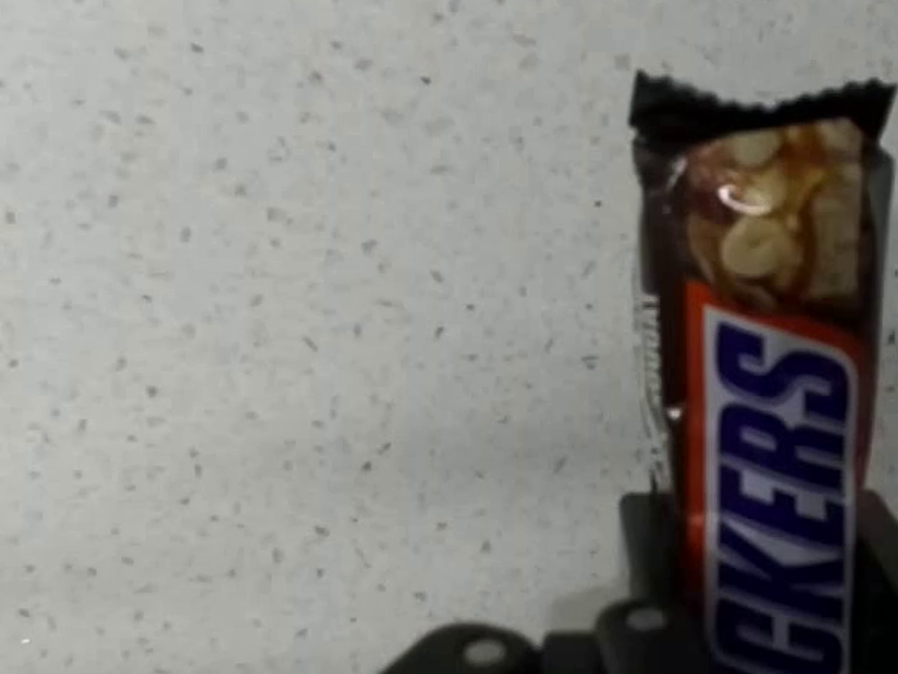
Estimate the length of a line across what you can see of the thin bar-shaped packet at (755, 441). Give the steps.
Real size ≈ 2.7 cm
Opposite edges: (652, 439), (868, 445)
Size in pixels = sqrt((868 - 652)^2 + (445 - 439)^2) = 216 px
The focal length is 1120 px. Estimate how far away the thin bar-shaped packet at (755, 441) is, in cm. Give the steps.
Distance = focal length * real size / size in pixels = 1120 * 2.7 / 216 = 14.0 cm
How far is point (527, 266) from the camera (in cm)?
24.1
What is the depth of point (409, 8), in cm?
22.5
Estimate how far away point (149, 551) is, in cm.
27.0
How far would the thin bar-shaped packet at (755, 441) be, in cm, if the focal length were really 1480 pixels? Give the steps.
Distance = focal length * real size / size in pixels = 1480 * 2.7 / 216 = 18.5 cm
